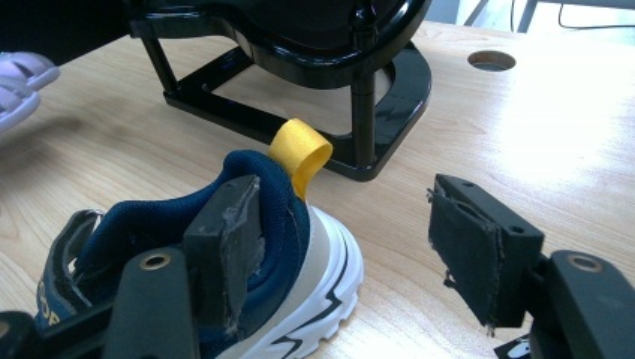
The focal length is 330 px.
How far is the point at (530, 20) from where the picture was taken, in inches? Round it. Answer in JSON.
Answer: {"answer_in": 56}
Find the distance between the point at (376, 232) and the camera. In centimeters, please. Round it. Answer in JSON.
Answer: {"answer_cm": 23}
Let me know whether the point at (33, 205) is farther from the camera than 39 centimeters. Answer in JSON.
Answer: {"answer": false}
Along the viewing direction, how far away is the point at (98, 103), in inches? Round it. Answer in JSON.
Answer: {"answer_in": 15}
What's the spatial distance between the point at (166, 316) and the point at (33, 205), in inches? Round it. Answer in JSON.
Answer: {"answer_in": 13}
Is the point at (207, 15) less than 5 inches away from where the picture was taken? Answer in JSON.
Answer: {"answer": false}
